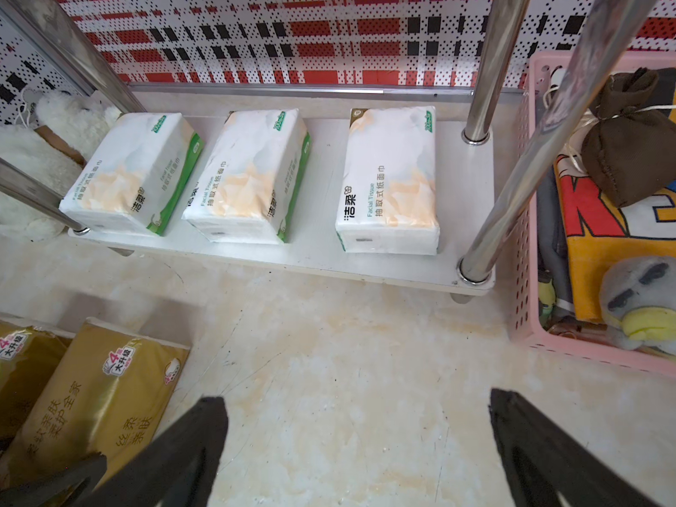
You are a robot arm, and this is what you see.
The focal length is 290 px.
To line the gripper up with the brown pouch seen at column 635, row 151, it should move ten inches to the right and two inches up.
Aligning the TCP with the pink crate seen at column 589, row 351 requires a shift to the right.
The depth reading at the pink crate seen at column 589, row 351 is nine inches.
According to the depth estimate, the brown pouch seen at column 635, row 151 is ten inches from the camera.
